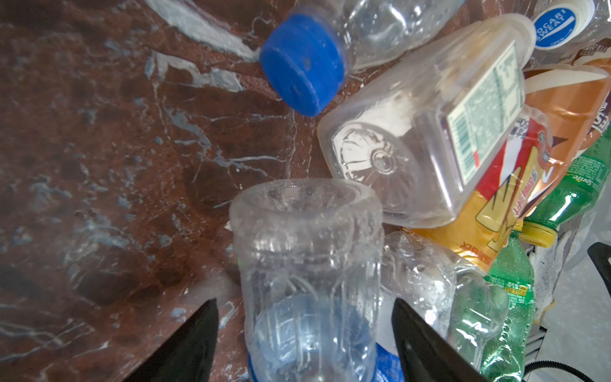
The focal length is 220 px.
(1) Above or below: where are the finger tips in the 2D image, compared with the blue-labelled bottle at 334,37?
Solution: The finger tips appear below the blue-labelled bottle at 334,37 in the 2D image.
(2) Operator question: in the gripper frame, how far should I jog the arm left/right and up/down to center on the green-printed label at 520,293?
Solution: Move the gripper 21.0 cm right and 8.8 cm down.
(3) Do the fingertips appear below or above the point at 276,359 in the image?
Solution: In the image, the fingertips are above the point at 276,359.
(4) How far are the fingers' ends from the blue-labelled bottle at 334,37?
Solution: About 10.4 cm.
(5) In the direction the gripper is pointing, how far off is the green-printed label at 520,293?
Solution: 7.9 cm more.
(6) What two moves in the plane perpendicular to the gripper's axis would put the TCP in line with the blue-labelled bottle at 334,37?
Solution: It's 1.2 cm right and 9.9 cm up.
